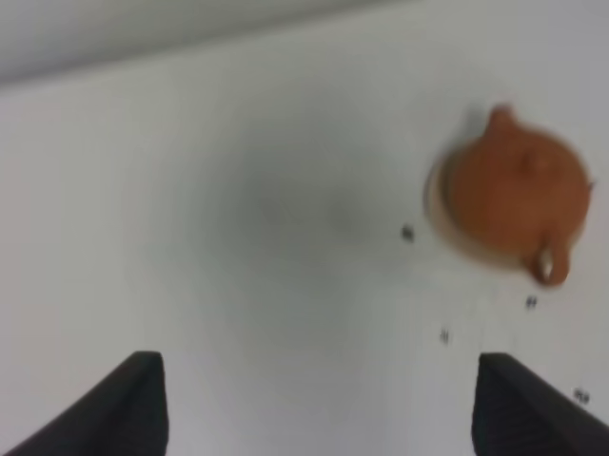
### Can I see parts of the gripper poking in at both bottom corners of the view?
Yes, on both sides

### between point 324,171 and point 393,408 which is further from camera
Point 324,171

### I'm trying to figure out if point 449,122 or the teapot at 518,190 is closer to the camera. Which?
The teapot at 518,190

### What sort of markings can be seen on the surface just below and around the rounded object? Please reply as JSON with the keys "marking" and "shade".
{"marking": "small scattered spots", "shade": "dark"}

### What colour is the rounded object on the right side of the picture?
Reddish brown

